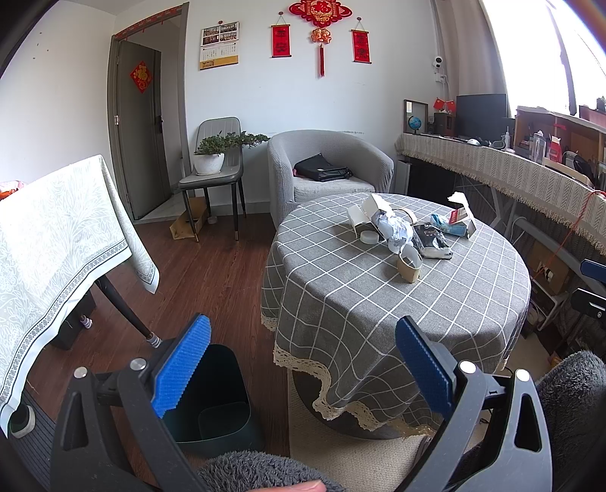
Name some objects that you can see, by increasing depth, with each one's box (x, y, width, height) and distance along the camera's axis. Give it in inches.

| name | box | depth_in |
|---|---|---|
| white tape roll | [360, 230, 19, 15] | 14.0 |
| blue plastic packet | [429, 213, 39, 24] | 14.7 |
| open white box | [347, 193, 71, 44] | 14.9 |
| dark green trash bin | [163, 344, 101, 114] | 20.7 |
| gray armchair | [268, 130, 126, 99] | 51.1 |
| potted green plant | [193, 132, 76, 43] | 52.9 |
| gray chair | [178, 117, 68, 125] | 54.8 |
| black bag | [294, 154, 59, 28] | 57.1 |

